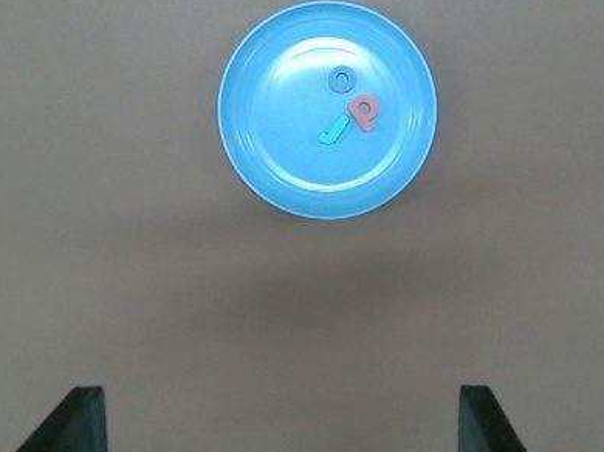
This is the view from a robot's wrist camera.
### sideways and vertical correction to aim the gripper at the blue plate seen at x=326, y=96? I need it in mm.
right: 13 millimetres and up: 97 millimetres

### How far past the fingertips, in the pointing direction, is the blue plate seen at x=326, y=96? I need it in mm.
403 millimetres

